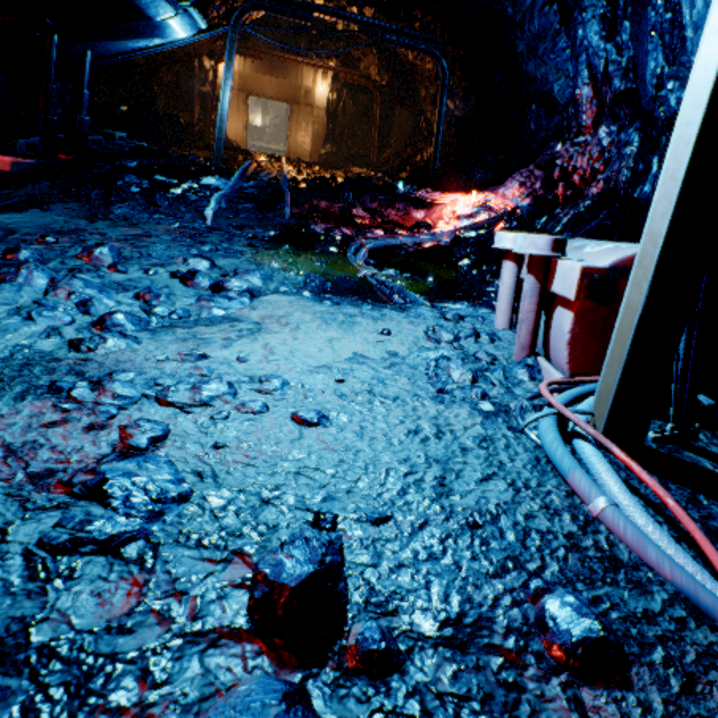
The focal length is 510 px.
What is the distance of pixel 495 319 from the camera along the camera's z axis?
11.2 ft

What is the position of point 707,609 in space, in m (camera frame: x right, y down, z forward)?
(0.89, 0.64, 1.19)

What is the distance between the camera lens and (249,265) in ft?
14.0

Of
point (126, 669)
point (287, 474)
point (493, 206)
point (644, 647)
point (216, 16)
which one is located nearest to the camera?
point (126, 669)

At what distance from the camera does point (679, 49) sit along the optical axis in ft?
18.0

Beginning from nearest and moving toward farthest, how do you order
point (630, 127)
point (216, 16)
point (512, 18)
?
point (630, 127)
point (512, 18)
point (216, 16)

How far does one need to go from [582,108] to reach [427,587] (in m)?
8.67

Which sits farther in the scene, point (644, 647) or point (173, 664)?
point (644, 647)

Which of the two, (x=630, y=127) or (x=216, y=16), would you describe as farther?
(x=216, y=16)

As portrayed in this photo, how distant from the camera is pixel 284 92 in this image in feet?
77.5

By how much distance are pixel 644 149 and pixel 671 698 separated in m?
6.37

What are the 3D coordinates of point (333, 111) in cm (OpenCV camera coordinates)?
(-102, -1083, 2347)

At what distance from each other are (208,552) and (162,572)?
11 centimetres

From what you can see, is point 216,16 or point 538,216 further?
point 216,16

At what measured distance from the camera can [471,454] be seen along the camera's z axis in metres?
1.77

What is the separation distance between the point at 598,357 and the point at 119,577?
2.27 m

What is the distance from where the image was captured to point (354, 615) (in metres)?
1.08

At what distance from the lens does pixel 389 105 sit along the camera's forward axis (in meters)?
23.1

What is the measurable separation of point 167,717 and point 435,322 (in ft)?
9.04

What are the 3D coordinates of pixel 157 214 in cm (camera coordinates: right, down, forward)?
(-203, -144, 547)

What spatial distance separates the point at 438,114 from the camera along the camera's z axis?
12.8 meters

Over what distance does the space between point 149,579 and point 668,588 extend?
1287 mm

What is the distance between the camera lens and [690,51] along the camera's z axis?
12.2ft
